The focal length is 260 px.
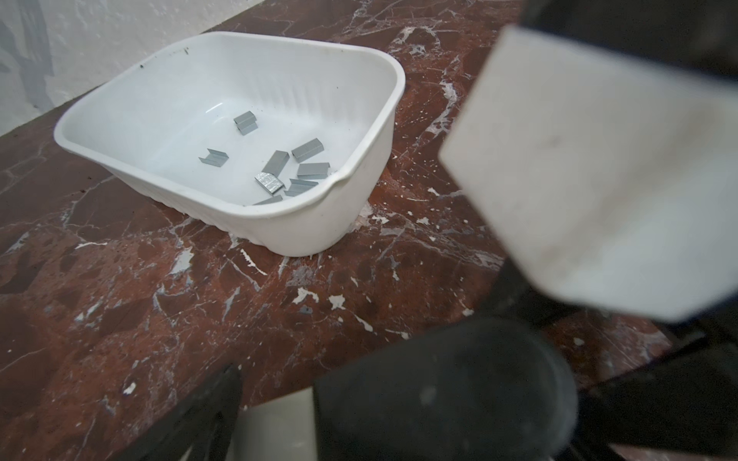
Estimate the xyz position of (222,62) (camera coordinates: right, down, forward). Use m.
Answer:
(-0.148, -0.159, 0.264)

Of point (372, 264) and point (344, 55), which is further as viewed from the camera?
point (344, 55)

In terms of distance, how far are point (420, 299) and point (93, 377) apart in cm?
20.3

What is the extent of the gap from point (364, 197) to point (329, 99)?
11.6 centimetres

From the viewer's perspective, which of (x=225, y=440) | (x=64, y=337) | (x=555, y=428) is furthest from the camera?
(x=64, y=337)

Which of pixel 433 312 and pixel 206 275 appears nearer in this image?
pixel 433 312

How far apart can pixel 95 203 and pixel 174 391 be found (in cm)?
20.2

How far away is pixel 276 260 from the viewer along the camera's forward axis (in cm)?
18.7

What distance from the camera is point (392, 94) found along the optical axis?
0.544 ft

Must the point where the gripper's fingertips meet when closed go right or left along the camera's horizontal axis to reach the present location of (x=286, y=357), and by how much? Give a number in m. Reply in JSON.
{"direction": "left", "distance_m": 0.046}

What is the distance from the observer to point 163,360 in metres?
0.156

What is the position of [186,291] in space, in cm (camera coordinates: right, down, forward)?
(-12.6, 4.1, 18.0)

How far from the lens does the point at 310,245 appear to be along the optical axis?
16.6cm

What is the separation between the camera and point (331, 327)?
0.156 m

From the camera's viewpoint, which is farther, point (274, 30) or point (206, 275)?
point (274, 30)

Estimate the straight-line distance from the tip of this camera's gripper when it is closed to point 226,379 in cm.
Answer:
4.7

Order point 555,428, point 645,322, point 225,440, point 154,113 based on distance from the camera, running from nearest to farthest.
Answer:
point 555,428
point 225,440
point 645,322
point 154,113

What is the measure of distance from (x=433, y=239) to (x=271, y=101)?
8.80 inches

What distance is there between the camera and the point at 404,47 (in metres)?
0.339

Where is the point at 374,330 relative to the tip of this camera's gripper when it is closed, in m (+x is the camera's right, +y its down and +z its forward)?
(0.005, 0.005, 0.059)

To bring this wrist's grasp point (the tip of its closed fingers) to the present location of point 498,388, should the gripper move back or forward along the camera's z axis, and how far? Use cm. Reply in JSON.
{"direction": "back", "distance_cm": 4.0}

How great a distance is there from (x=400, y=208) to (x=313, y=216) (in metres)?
0.081

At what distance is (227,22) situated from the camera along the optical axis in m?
0.461

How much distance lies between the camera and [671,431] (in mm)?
62

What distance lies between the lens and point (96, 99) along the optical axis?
212 mm

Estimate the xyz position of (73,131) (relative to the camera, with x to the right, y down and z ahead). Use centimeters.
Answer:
(-22.0, -6.8, 19.3)

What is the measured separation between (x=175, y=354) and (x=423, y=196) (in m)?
0.193
